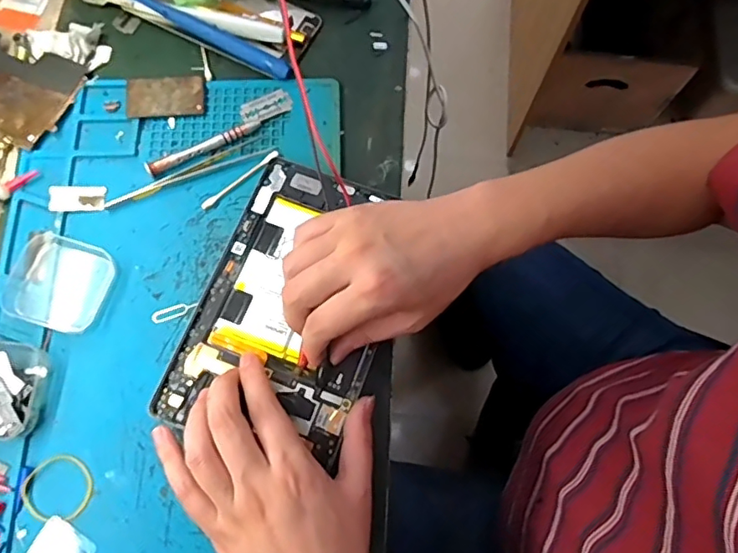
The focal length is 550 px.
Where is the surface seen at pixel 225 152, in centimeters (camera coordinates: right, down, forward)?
(-11.2, -9.7, 42.7)

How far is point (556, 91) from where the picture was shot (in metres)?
1.216

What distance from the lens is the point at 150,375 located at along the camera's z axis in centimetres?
37.8

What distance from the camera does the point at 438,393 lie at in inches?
44.40

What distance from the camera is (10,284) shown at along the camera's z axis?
0.392m

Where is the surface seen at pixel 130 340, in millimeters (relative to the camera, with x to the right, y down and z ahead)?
(-168, 45, 385)

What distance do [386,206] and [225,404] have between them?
0.155 metres

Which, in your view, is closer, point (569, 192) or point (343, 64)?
point (569, 192)

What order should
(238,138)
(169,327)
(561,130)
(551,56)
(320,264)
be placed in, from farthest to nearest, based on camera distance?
(561,130) → (551,56) → (238,138) → (169,327) → (320,264)

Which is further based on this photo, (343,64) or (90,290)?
(343,64)

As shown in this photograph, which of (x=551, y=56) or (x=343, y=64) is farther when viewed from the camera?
(x=551, y=56)

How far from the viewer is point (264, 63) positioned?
17.57 inches

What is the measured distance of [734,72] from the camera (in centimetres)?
113.8

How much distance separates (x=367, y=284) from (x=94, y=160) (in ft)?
0.851

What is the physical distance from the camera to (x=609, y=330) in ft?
1.967

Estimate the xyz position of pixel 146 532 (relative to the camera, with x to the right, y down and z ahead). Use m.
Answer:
(-0.142, 0.162, 0.347)

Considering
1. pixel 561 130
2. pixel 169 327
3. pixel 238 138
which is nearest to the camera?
pixel 169 327

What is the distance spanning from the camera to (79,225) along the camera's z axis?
407 millimetres

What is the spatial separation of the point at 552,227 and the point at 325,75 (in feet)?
0.747

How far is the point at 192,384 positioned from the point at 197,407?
0.116 ft

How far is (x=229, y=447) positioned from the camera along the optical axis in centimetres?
31.6

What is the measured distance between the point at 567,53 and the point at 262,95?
0.877 m

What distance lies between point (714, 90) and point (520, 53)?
41.4 cm
